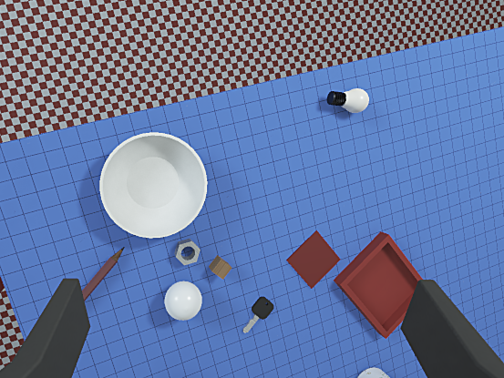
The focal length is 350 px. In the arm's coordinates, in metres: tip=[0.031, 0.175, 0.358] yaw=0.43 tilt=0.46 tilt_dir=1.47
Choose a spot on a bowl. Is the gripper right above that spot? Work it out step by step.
Bowl: pixel (153, 185)
Where the gripper would land: (158, 186)
Gap right in the picture ≈ -0.006 m
Gap up in the picture ≈ 0.002 m
Picture right, in the arm's axes = (cos(yaw), sin(yaw)) = (cos(0.43), sin(0.43)) = (0.909, 0.417)
Picture up, in the arm's axes = (-sin(yaw), cos(yaw)) = (-0.417, 0.909)
Move = gap right * picture right + gap up * picture up = -0.006 * (0.909, 0.417) + 0.002 * (-0.417, 0.909) = (-0.006, -0.001) m
New position = tip + move = (0.031, 0.175) + (-0.006, -0.001) = (0.025, 0.174) m
Length of the move = sqrt((-0.006)^2 + (-0.001)^2) = 0.006 m
Lined up (within 0.02 m)? 0.006 < 0.02, so yes
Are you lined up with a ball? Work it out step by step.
Ball: pixel (183, 301)
Where the gripper would land: (158, 186)
Gap right in the picture ≈ 0.022 m
Gap up in the picture ≈ -0.122 m
Picture right, in the arm's axes = (cos(yaw), sin(yaw)) = (cos(0.43), sin(0.43)) = (0.909, 0.417)
Picture up, in the arm's axes = (-sin(yaw), cos(yaw)) = (-0.417, 0.909)
Move = gap right * picture right + gap up * picture up = 0.022 * (0.909, 0.417) + (-0.122) * (-0.417, 0.909) = (0.071, -0.102) m
New position = tip + move = (0.031, 0.175) + (0.071, -0.102) = (0.102, 0.073) m
Length of the move = sqrt(0.071^2 + (-0.102)^2) = 0.124 m
Lined up (within 0.02 m)? 0.124 >= 0.02, so no
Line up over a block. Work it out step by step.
Block: pixel (220, 267)
Where the gripper would land: (158, 186)
Gap right in the picture ≈ 0.070 m
Gap up in the picture ≈ -0.096 m
Picture right, in the arm's axes = (cos(yaw), sin(yaw)) = (cos(0.43), sin(0.43)) = (0.909, 0.417)
Picture up, in the arm's axes = (-sin(yaw), cos(yaw)) = (-0.417, 0.909)
Move = gap right * picture right + gap up * picture up = 0.070 * (0.909, 0.417) + (-0.096) * (-0.417, 0.909) = (0.104, -0.058) m
New position = tip + move = (0.031, 0.175) + (0.104, -0.058) = (0.135, 0.117) m
Length of the move = sqrt(0.104^2 + (-0.058)^2) = 0.119 m
Lined up already (within 0.02 m)? 0.119 >= 0.02, so no
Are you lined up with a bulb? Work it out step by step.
Bulb: pixel (349, 99)
Where the gripper would land: (158, 186)
Gap right in the picture ≈ 0.230 m
Gap up in the picture ≈ 0.103 m
Picture right, in the arm's axes = (cos(yaw), sin(yaw)) = (cos(0.43), sin(0.43)) = (0.909, 0.417)
Picture up, in the arm's axes = (-sin(yaw), cos(yaw)) = (-0.417, 0.909)
Move = gap right * picture right + gap up * picture up = 0.230 * (0.909, 0.417) + 0.103 * (-0.417, 0.909) = (0.166, 0.190) m
New position = tip + move = (0.031, 0.175) + (0.166, 0.190) = (0.197, 0.365) m
Length of the move = sqrt(0.166^2 + 0.190^2) = 0.252 m
Lined up (within 0.02 m)? 0.252 >= 0.02, so no
